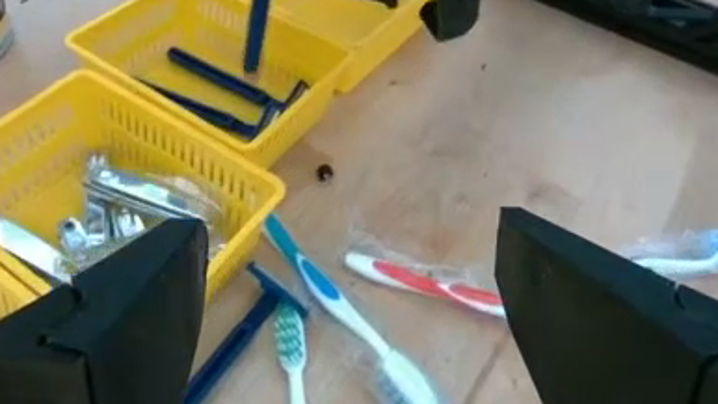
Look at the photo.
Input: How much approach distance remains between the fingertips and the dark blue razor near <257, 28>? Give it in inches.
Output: about 9.3 in
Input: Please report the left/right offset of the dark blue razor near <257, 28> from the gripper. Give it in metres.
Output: left by 0.031 m
